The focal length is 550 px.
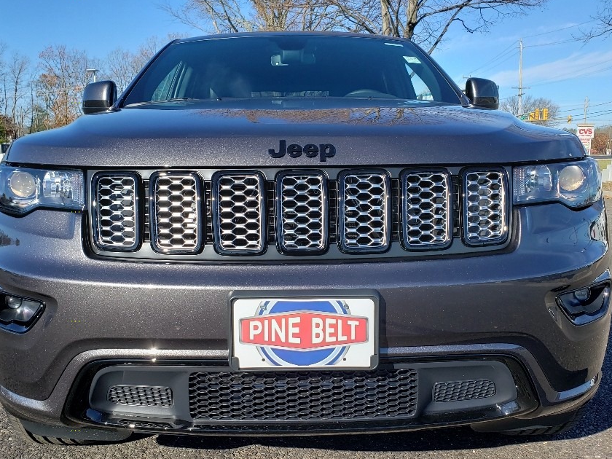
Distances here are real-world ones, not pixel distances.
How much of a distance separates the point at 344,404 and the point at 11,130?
67.4 m

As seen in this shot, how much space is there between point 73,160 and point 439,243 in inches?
41.7

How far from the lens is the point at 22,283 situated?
150 centimetres

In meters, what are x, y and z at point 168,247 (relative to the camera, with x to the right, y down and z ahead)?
(-0.38, 0.05, 1.53)

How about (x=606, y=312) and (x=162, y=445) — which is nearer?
(x=606, y=312)

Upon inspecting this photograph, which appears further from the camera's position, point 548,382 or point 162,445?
point 162,445

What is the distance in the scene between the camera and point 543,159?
1.65 meters

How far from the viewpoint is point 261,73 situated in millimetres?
2690

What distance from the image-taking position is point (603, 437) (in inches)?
81.1

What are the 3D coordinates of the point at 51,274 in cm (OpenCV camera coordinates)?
(-68, 12, 148)

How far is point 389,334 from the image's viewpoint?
1.47 m

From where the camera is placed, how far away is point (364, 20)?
42.5 feet

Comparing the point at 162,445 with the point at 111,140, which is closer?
the point at 111,140

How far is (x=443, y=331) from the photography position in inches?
58.4

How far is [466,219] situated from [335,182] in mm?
388

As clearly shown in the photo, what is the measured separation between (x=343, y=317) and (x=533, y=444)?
1067 millimetres

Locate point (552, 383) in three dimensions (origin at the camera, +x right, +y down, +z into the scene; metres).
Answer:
(0.70, 0.44, 1.59)

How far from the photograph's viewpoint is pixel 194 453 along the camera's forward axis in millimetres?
1936

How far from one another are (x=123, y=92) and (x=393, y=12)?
1103 centimetres

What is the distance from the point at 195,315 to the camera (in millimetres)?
1441

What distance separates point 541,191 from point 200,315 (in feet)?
3.43
